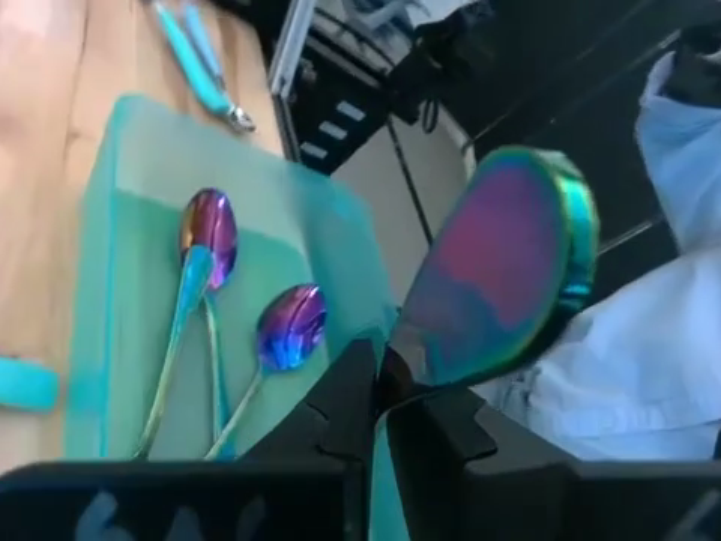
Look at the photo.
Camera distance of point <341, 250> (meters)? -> 0.376 meters
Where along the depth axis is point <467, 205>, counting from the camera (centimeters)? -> 7.4 centimeters
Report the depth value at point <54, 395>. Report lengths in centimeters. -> 21.2 centimeters
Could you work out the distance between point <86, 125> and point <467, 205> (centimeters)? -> 31.8 centimeters
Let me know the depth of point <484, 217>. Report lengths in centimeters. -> 6.9 centimeters
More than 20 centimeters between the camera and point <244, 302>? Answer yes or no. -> yes
